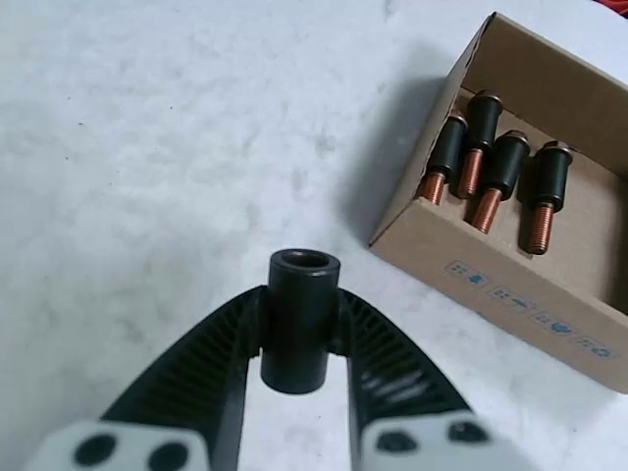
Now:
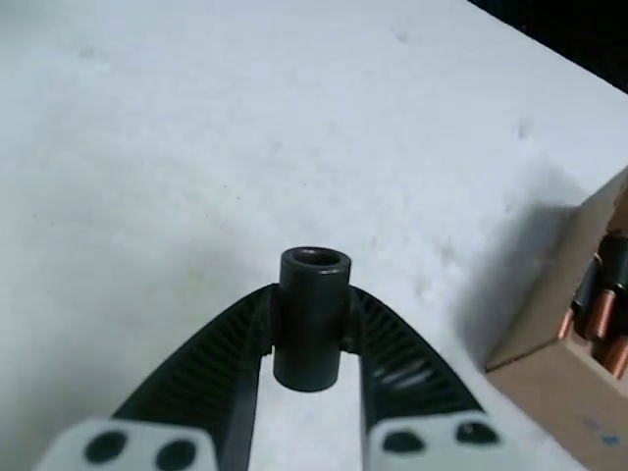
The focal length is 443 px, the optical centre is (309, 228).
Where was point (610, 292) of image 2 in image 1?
[478, 151]
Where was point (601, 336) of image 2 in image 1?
[471, 192]
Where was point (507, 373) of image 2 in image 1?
[385, 242]
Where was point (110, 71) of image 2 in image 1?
out of view
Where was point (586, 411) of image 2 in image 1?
[451, 259]
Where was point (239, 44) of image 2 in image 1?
out of view
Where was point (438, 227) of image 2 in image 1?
[311, 120]
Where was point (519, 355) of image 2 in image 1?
[388, 224]
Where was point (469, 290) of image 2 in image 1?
[348, 176]
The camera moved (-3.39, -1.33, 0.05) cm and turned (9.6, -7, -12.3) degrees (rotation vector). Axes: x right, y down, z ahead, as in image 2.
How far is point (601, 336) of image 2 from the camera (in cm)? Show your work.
Match in image 1: (471, 192)
Lens distortion: small
With the camera's turn undone = (471, 192) rotated by (-9.6, 7, 12.3) degrees = (533, 310)
Disparity in x = 533 − 601 = -68 px
Pixels from centre = 533 − 309 = 224 px
Depth = (focal length × move right − pixels from centre × move ahead) ÷ disparity = (443 × (-3.39) − 224 × 0.05) ÷ (-68) = (-1501.77 − 11.2) ÷ (-68) = -1512.97 ÷ (-68) = 22.2 cm
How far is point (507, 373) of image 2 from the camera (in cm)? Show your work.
Match in image 1: (385, 242)
Lens distortion: small
With the camera's turn undone = (385, 242) rotated by (-9.6, 7, 12.3) degrees = (431, 341)
Disparity in x = 431 − 507 = -76 px
Pixels from centre = 431 − 309 = 122 px
Depth = (focal length × move right − pixels from centre × move ahead) ÷ disparity = (443 × (-3.39) − 122 × 0.05) ÷ (-76) = (-1501.77 − 6.1) ÷ (-76) = -1507.87 ÷ (-76) = 19.8 cm
